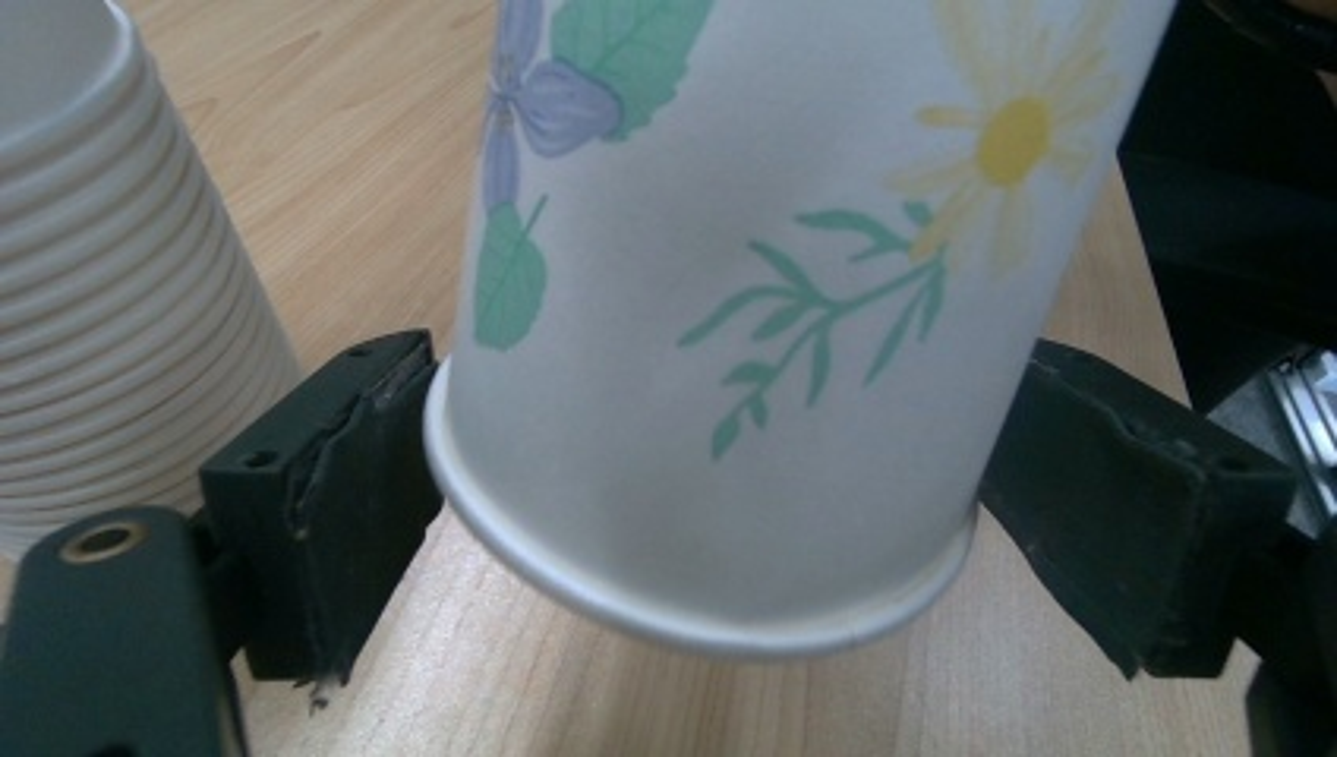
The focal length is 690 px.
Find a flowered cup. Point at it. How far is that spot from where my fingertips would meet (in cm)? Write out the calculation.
Where the fingertips would meet: at (729, 391), depth ≈ 11.2 cm
Flowered cup: at (793, 178), depth ≈ 5.3 cm
Ahead = object depth − fingertip depth = 5.3 − 11.2 = -5.9 cm
Right of the fingertips ≈ 0.0 cm
Down from the fingertips ≈ -1.8 cm
Distance = √(ahead² + right² + down²) = √((-5.9)² + 0.0² + (-1.8)²) = 6.2 cm
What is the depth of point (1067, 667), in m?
0.161
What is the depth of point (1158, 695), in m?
0.159
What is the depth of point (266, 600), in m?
0.070
